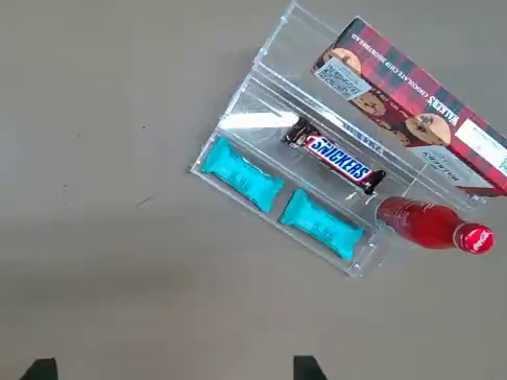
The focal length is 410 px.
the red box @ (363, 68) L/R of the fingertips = right
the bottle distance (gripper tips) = 388 millimeters
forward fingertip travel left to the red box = 260 millimeters
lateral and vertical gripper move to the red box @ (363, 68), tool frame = 166 millimeters right, 171 millimeters up
